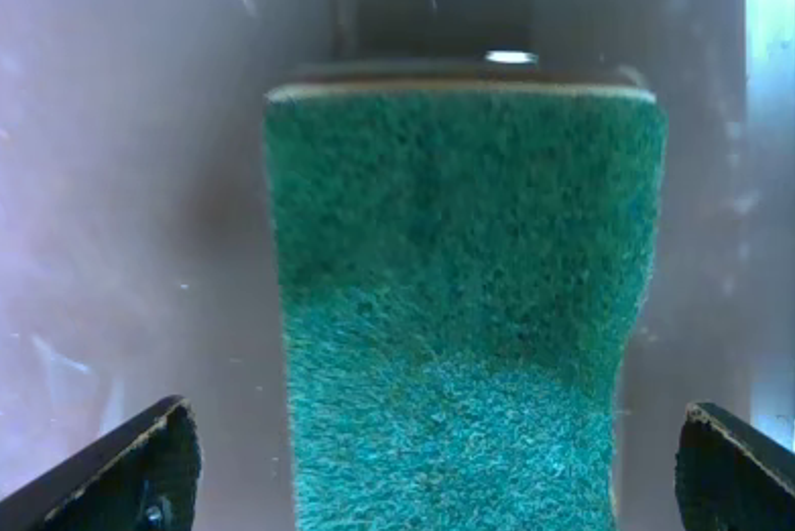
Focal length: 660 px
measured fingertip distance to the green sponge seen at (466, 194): 3.5 centimetres
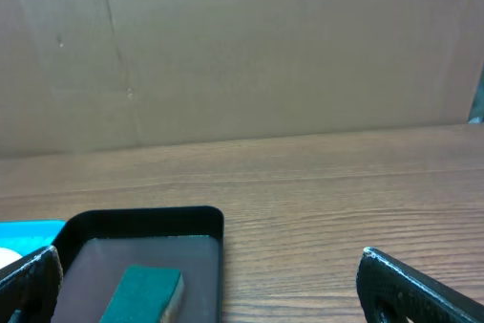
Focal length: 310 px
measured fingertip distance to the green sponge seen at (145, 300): 20.4 centimetres
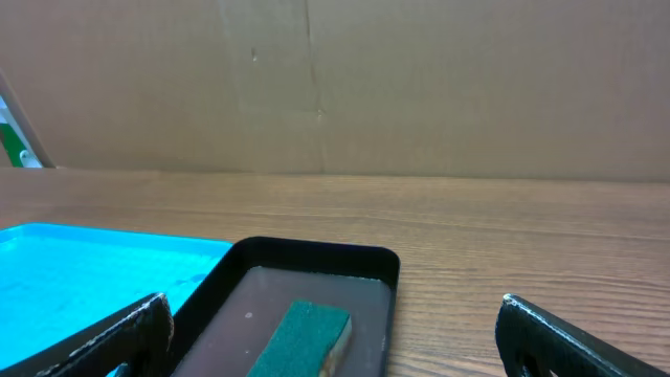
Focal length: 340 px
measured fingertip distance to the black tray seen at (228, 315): 28.0 centimetres
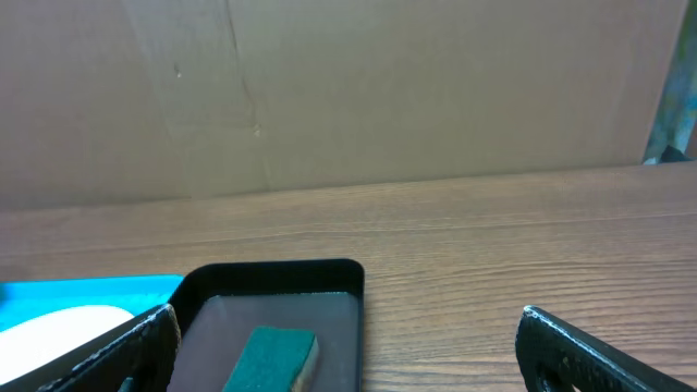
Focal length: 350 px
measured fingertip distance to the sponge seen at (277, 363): 20.6 centimetres
